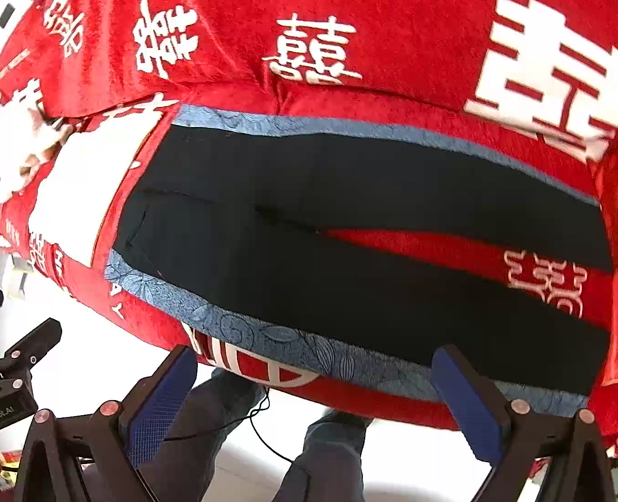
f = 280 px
Weighing the point at (482,361) against the point at (319,79) for camera distance, the nearer is the point at (482,361).
The range from the camera to the point at (477,268) is 30.3 centimetres.
From the lens, the point at (401,376) is about 29.1 centimetres away.
The distance from the camera to the point at (509,314) is 27.4 centimetres.
The z-distance from the camera to the point at (467,304) is 29.1 centimetres.
The distance from the camera to the point at (433,50) is 31.4 centimetres.
Straight-line distance, the point at (477,268) to the point at (509,314): 7.4 centimetres.
